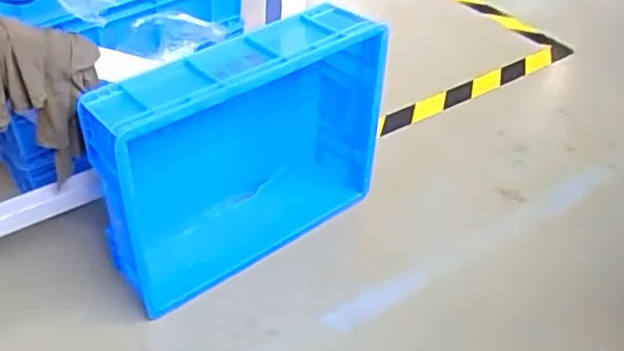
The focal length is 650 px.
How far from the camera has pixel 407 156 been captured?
1.08 meters

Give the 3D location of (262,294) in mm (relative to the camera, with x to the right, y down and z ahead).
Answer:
(-67, 160, 865)

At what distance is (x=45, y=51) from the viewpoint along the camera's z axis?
27.40 inches

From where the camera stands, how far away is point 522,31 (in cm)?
144.0

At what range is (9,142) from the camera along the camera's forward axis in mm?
907

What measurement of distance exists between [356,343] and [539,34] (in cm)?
88.0

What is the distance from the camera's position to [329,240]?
0.95 metres

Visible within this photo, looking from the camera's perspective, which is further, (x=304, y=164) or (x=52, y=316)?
(x=304, y=164)

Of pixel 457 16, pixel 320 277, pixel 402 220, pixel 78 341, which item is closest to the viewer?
pixel 78 341

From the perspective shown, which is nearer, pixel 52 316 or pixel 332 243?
pixel 52 316

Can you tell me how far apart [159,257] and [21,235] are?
0.639 feet

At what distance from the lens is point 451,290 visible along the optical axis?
2.975 feet

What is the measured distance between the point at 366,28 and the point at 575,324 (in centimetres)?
47.6

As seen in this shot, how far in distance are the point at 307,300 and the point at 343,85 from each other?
1.038ft

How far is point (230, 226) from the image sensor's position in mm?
996

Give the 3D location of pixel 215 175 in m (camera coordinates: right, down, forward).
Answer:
(-0.148, -0.001, 0.973)

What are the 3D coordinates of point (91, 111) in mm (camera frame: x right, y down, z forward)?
(-252, -74, 720)

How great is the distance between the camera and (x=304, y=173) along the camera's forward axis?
1.03 metres

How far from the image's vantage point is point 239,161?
0.99m

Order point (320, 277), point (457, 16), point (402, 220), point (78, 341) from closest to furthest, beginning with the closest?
1. point (78, 341)
2. point (320, 277)
3. point (402, 220)
4. point (457, 16)

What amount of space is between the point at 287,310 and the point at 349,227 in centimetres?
17.7

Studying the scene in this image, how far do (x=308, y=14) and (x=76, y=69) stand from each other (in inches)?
12.62

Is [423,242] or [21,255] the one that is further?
[423,242]
